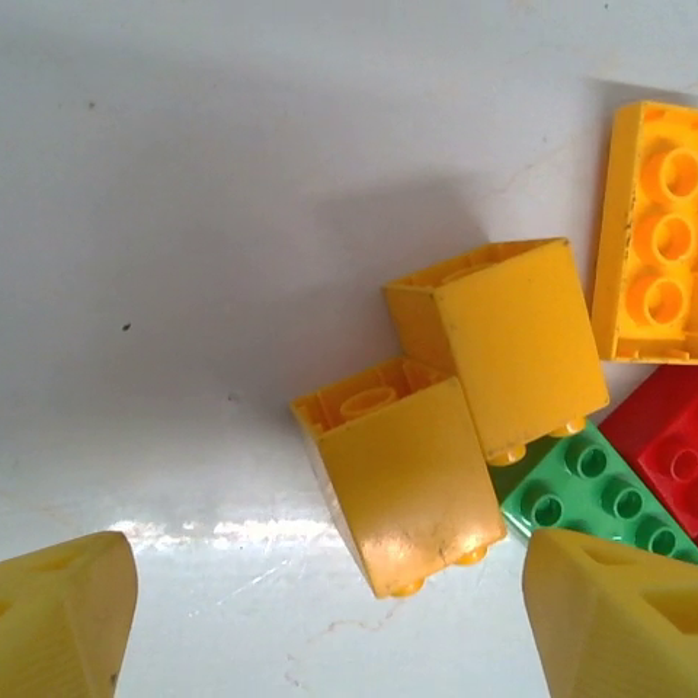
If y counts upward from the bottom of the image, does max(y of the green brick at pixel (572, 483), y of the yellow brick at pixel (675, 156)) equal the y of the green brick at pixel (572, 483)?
no

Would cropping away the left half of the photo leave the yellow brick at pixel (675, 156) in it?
yes

